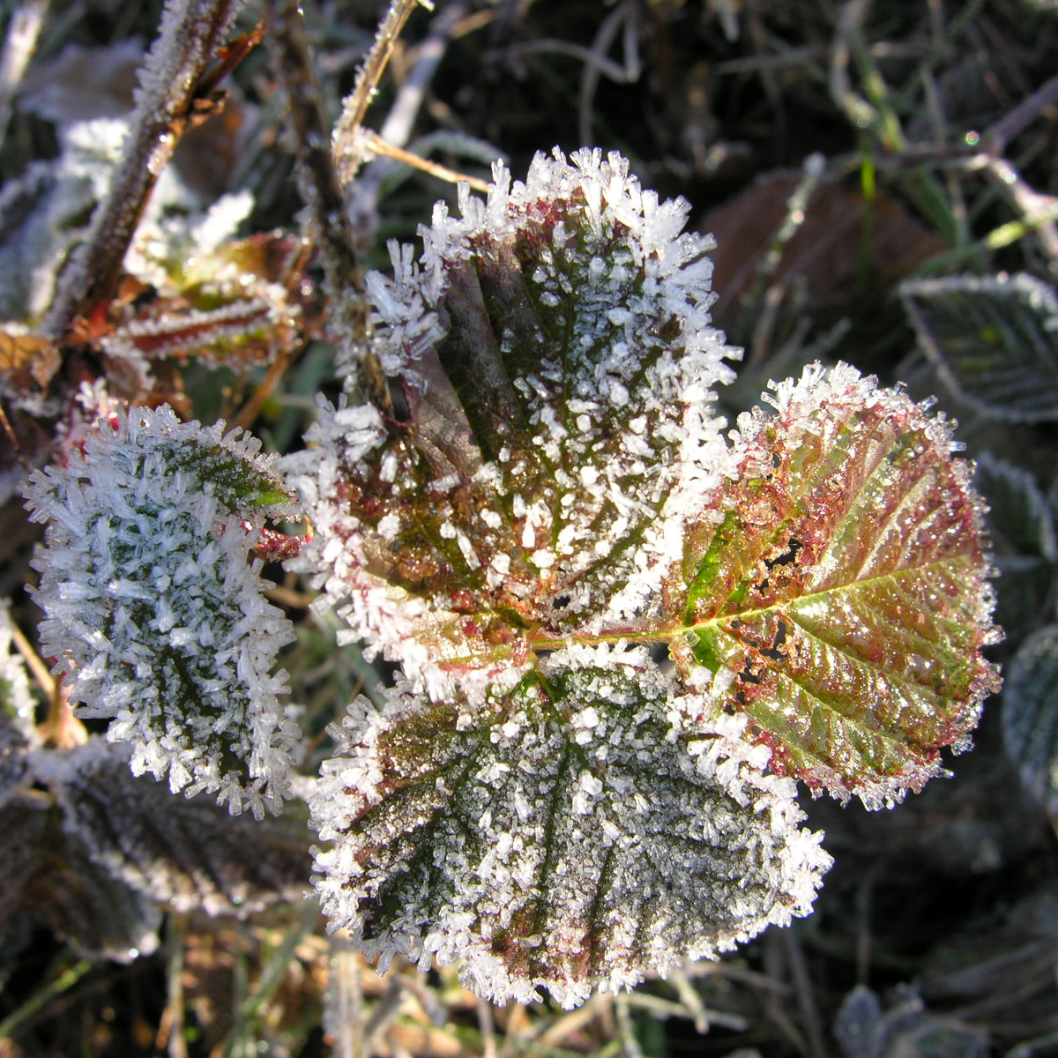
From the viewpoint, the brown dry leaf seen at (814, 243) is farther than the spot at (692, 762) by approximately 8.4 cm.
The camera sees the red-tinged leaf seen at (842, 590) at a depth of 12.2 cm.
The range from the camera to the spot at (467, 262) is 11.3 cm.
